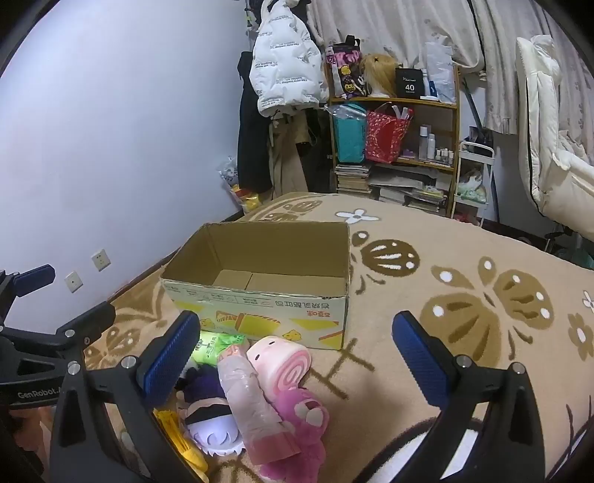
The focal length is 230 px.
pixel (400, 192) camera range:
114.4 centimeters.
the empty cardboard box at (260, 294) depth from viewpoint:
23.0 centimeters.
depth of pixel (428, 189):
106.8 centimeters.
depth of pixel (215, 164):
126.1 centimeters.
